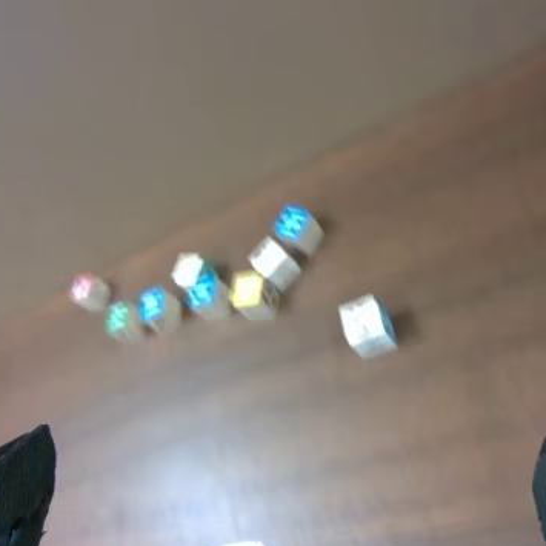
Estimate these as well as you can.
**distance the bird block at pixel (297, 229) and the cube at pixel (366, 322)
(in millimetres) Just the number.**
131

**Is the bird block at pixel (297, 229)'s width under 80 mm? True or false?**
True

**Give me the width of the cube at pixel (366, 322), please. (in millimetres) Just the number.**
37

